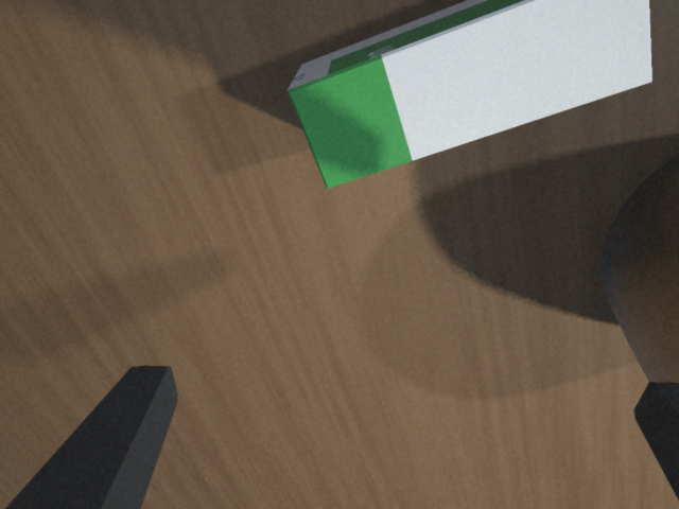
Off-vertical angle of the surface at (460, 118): 90 degrees
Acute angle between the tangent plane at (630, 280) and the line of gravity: 7 degrees
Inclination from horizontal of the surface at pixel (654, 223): 82 degrees
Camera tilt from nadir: 30 degrees
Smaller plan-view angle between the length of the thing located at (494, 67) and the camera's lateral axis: 20 degrees
